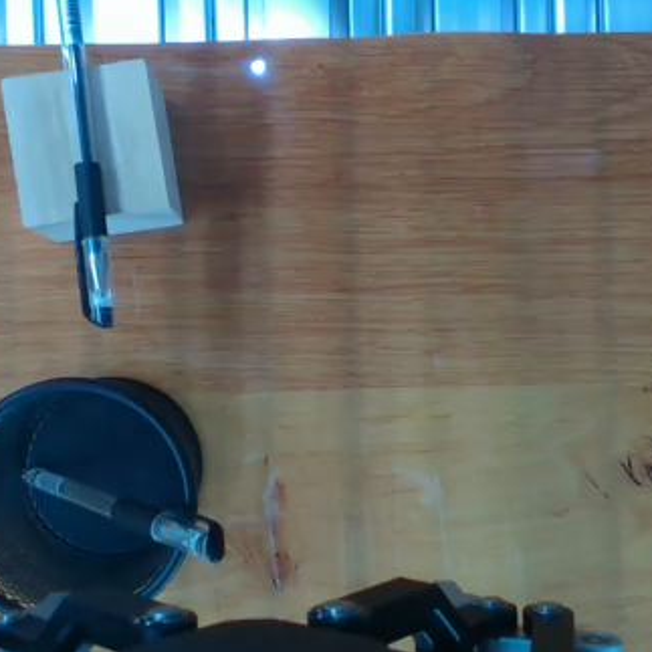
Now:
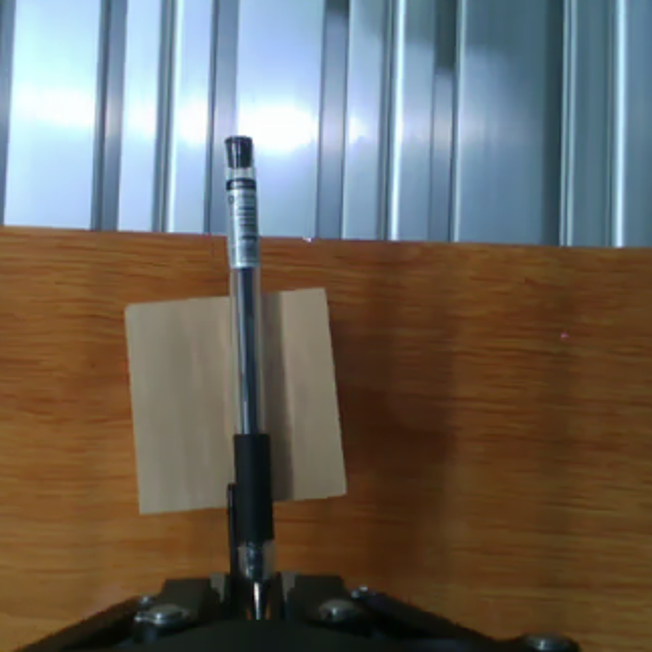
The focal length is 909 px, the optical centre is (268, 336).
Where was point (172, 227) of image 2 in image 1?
[48, 40]
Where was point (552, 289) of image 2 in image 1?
[337, 71]
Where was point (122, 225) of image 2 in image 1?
[10, 41]
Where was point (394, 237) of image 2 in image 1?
[219, 39]
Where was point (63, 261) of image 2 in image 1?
out of view
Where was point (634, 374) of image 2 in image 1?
[401, 131]
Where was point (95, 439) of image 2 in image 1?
[3, 204]
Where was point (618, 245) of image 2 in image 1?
[388, 35]
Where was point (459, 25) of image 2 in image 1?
out of view
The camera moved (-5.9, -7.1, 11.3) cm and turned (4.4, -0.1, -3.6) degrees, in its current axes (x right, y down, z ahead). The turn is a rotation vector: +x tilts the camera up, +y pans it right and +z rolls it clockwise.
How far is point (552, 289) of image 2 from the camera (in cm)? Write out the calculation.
In image 1: (337, 71)
Lens distortion: small
With the camera's turn undone = (337, 71) rotated by (-4.4, 0.1, 3.6) degrees = (351, 150)
Shift in x = 351 - 552 = -201 px
Pixels from centre = 351 - 268 = 83 px
Depth = (focal length · move right - pixels from centre · move ahead) / shift = (909 · (-5.9) - 83 · 11.3) / (-201) = (-5363.1 - 937.9) / (-201) = -6301 / (-201) = 31.3 cm
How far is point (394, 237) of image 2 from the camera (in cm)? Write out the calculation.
In image 1: (219, 39)
Lens distortion: small
With the camera's turn undone = (219, 39) rotated by (-4.4, 0.1, 3.6) degrees = (238, 112)
Shift in x = 238 - 394 = -156 px
Pixels from centre = 238 - 268 = -30 px
Depth = (focal length · move right - pixels from centre · move ahead) / shift = (909 · (-5.9) - (-30) · 11.3) / (-156) = (-5363.1 - (-339)) / (-156) = -5024.1 / (-156) = 32.2 cm
